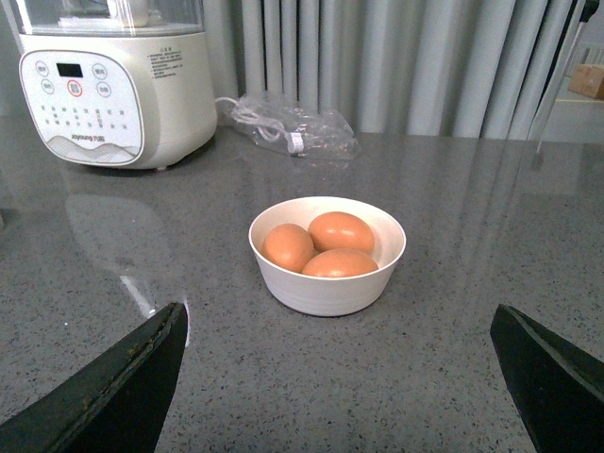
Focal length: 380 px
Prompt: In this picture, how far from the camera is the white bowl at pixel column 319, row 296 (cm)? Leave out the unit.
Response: 24.9

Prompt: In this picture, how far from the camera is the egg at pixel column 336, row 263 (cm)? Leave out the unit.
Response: 25.4

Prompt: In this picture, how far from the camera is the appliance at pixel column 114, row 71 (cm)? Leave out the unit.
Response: 40.4

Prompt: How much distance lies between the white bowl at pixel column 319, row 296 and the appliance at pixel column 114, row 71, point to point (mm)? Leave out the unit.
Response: 342

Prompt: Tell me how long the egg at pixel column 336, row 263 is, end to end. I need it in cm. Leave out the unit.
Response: 4.8

